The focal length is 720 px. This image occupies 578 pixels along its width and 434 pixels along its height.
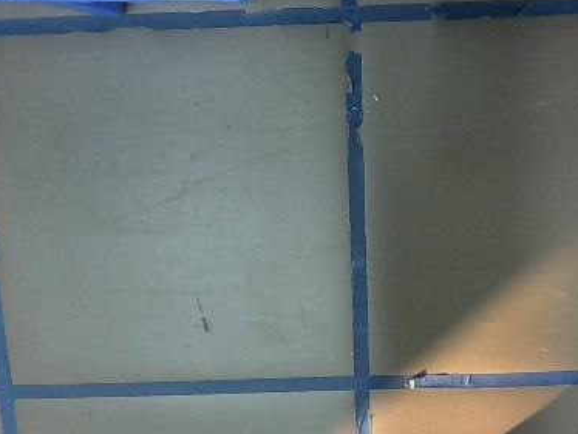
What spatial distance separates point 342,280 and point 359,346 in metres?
0.047

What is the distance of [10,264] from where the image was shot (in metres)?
0.483

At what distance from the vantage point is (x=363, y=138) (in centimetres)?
44.6

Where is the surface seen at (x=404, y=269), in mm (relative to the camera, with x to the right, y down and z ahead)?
(75, 34, 461)

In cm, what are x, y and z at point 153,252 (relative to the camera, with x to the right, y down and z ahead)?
(-8.7, 2.3, 47.3)

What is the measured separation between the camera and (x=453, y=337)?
468mm

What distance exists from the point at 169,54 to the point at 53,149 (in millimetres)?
96

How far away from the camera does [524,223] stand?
0.448 m

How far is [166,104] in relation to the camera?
0.452 metres

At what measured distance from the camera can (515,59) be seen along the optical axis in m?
0.428

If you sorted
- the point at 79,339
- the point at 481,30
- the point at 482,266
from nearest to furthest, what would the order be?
the point at 481,30
the point at 482,266
the point at 79,339

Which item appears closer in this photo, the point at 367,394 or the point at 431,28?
the point at 431,28

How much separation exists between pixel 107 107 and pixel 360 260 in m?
0.186

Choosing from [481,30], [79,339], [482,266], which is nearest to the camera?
[481,30]

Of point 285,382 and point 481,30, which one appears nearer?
point 481,30

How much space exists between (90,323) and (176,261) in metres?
0.073

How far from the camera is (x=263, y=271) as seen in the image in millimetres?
470

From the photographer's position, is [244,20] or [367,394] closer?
[244,20]

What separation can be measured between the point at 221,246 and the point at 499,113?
0.195 m

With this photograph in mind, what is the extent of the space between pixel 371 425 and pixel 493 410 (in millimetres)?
83

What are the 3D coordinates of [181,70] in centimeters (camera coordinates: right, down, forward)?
(-6.6, -9.0, 44.7)

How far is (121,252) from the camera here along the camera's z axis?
0.475 meters

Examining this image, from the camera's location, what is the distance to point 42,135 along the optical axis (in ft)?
1.519
